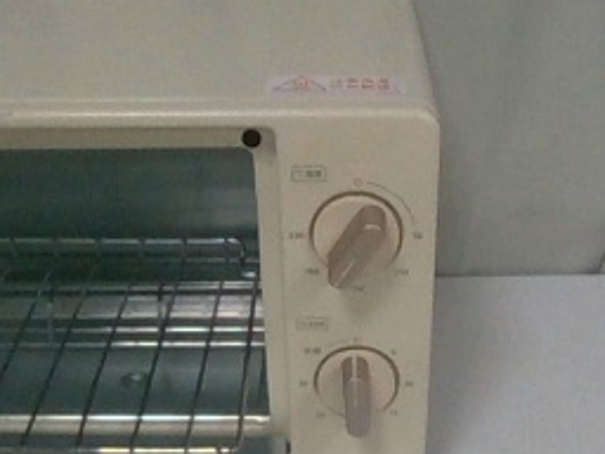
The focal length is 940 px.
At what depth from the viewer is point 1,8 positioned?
1.626ft

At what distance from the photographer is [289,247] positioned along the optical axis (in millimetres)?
381

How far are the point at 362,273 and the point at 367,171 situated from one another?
41 mm

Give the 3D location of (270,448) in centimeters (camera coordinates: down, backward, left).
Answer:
(10.2, -43.1, 1.5)

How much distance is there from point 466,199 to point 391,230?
252 millimetres

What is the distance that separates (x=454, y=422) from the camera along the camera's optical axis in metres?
0.510

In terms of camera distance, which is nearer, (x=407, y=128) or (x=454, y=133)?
(x=407, y=128)

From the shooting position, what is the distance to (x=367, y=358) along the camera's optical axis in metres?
0.406

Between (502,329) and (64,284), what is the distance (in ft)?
0.880

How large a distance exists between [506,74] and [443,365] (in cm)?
17.7

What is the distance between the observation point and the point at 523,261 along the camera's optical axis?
64.2 cm

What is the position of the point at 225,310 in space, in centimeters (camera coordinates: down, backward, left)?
(4.8, -53.3, 4.3)

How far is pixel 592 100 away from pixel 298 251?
27.4cm

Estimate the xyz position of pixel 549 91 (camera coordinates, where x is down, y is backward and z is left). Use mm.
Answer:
(-82, -570, -149)

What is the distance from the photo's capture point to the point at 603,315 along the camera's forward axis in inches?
23.65

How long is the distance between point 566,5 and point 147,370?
0.311 meters

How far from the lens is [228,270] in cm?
56.6

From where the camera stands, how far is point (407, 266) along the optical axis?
383 mm

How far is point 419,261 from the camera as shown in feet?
1.251
